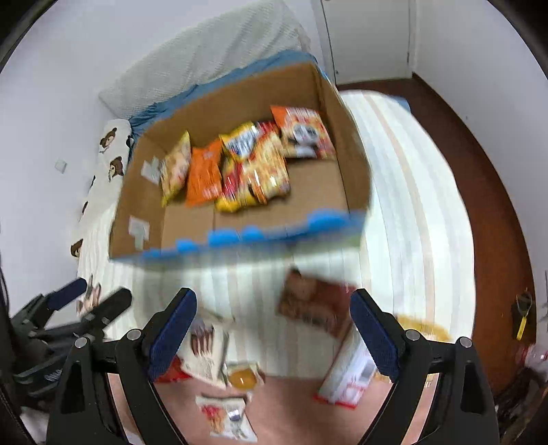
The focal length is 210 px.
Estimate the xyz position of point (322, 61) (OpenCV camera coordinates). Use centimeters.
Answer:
(32.9, -137.1, 117.1)

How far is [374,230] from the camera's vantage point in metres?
0.256

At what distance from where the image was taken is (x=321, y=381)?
234mm

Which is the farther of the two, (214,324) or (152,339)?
(214,324)

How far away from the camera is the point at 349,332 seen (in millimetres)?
239

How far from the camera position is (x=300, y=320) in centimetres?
26.0

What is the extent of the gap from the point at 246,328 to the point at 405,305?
0.221m

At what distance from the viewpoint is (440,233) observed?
0.231 metres

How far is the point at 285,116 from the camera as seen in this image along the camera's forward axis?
303 mm

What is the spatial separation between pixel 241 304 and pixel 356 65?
1.891 meters

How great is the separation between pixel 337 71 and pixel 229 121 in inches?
62.68

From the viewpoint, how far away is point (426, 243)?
23.5 cm

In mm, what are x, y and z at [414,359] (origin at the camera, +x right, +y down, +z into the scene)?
(49, 44, 54)

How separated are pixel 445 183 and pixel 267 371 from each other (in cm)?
39.9

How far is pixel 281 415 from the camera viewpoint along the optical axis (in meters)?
0.231

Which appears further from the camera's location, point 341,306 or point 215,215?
point 215,215

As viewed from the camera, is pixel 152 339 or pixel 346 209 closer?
pixel 152 339

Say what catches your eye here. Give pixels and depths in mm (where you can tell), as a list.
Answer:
- yellow bag (176, 166): 353 mm
- cardboard box (349, 154): 232 mm
- striped white blanket (411, 205): 251 mm
- bear-print pillow (109, 150)
- white door (366, 34)
- brown packet (311, 304): 261 mm
